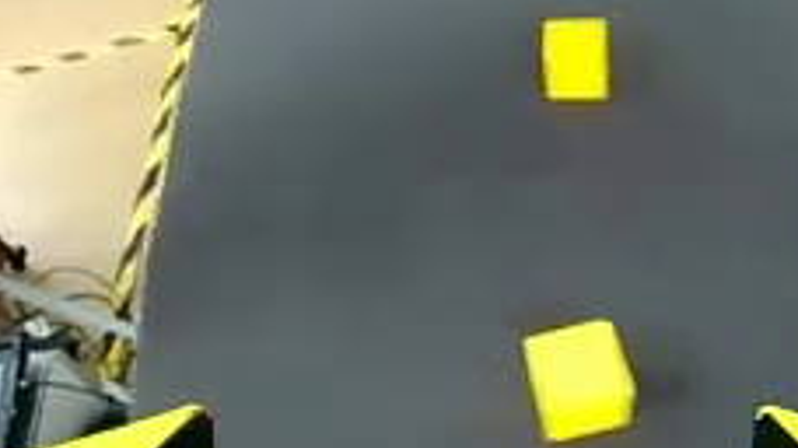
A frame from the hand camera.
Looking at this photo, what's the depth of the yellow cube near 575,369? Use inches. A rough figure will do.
10
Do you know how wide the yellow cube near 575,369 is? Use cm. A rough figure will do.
3
